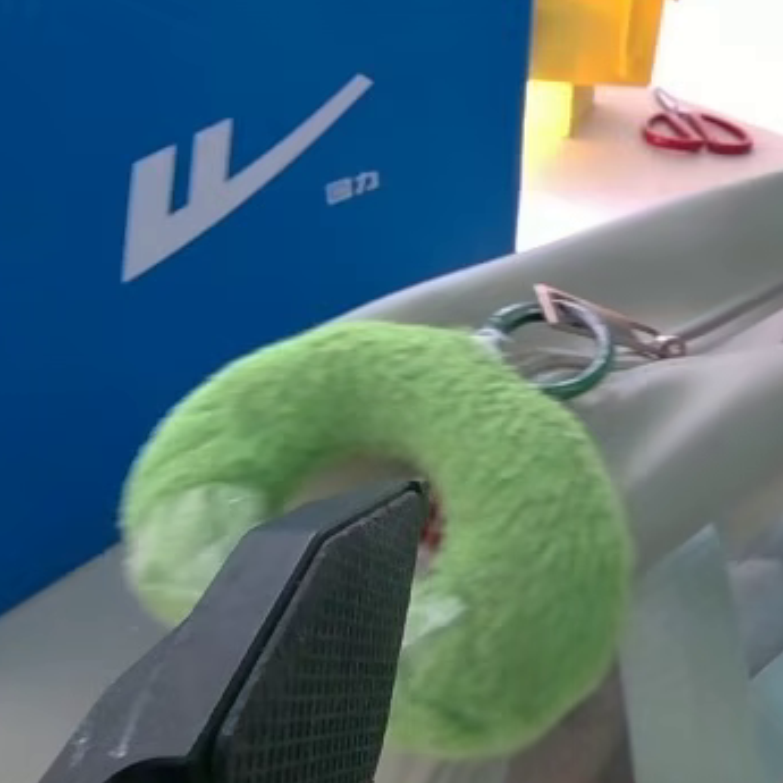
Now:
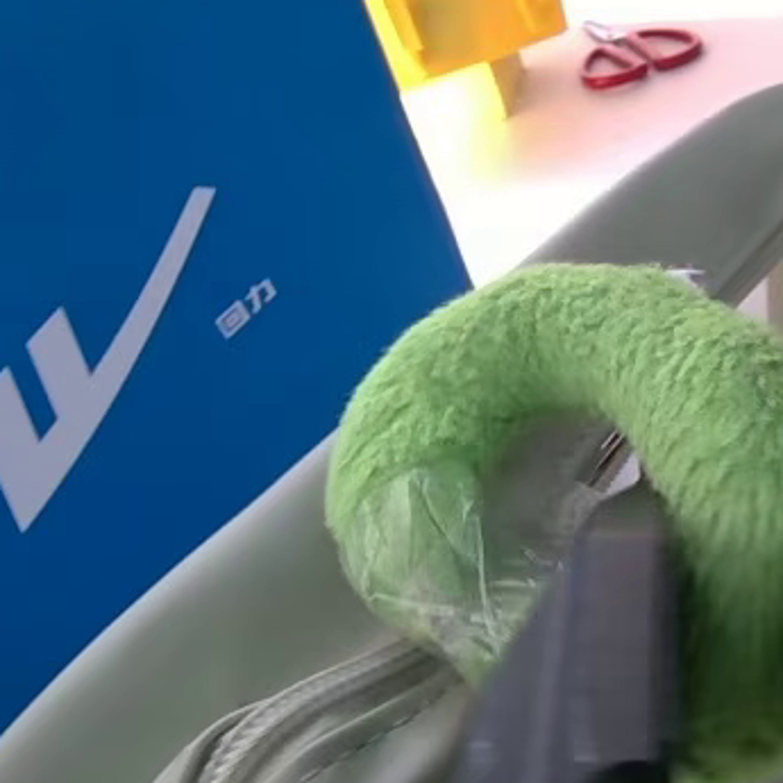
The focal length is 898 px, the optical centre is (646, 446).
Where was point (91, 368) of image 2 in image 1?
[228, 177]
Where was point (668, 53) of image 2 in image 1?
[722, 140]
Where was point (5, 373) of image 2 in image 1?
[172, 149]
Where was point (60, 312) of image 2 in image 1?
[229, 121]
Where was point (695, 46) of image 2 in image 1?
[746, 144]
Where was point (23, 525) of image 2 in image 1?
[124, 282]
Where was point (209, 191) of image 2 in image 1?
[367, 82]
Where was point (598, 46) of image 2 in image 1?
[663, 111]
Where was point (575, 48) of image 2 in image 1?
[643, 105]
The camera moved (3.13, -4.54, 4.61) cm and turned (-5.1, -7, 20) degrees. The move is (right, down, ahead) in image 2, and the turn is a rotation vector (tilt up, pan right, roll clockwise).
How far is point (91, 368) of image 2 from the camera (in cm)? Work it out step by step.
Same point in image 1: (228, 177)
Lens distortion: too large to triangulate
Depth by eye: about 25.3 cm
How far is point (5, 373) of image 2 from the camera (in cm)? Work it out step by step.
Same point in image 1: (172, 149)
Lens distortion: too large to triangulate
Depth by eye: about 23.2 cm
